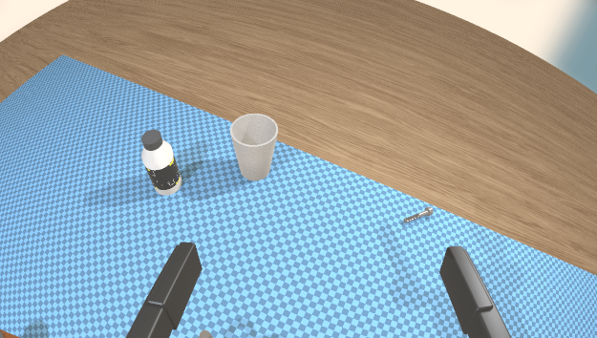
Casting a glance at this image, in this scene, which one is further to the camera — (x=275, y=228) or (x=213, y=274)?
(x=275, y=228)

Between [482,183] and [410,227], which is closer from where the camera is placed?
[410,227]

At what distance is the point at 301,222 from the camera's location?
0.46 meters

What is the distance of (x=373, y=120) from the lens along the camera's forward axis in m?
1.75

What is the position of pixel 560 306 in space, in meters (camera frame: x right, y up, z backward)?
(0.474, -0.258, -0.372)

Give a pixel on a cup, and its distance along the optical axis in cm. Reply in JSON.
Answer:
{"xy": [254, 135], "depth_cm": 49.9}

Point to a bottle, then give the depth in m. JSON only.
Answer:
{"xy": [160, 163], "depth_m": 0.416}

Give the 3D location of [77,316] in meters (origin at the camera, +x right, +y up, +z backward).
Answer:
(-0.320, -0.208, -0.323)

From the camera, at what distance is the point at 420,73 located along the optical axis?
219.5 centimetres

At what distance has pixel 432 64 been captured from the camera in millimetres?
2338

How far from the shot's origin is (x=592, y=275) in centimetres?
40.9

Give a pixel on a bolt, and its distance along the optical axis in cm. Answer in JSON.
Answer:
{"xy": [426, 212], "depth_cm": 48.0}

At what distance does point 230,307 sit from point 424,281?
28.3 cm

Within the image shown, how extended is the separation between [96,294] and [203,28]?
98.40 inches

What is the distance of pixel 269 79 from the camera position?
1916 mm

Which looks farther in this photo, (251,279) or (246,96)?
(246,96)

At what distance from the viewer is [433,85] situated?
6.916 feet

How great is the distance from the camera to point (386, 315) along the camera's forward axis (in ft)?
1.24

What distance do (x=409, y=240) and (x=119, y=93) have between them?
0.69 metres

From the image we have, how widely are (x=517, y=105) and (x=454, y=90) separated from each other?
0.69 m
